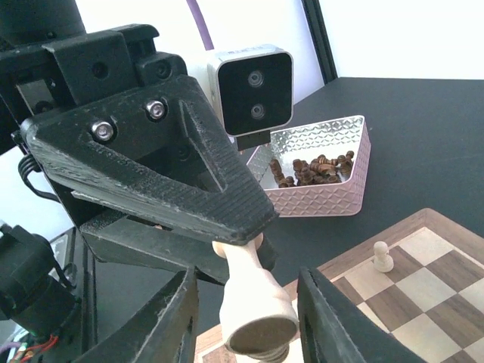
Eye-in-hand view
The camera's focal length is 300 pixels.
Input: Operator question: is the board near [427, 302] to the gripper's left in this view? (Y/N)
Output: N
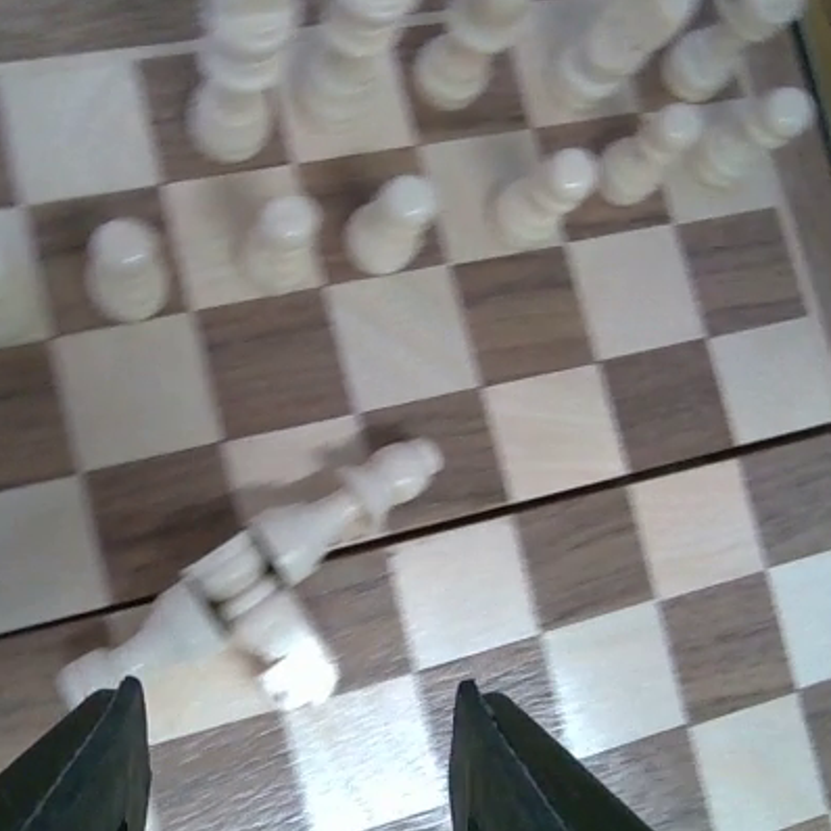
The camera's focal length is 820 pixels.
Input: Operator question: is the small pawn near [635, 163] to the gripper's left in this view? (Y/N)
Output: N
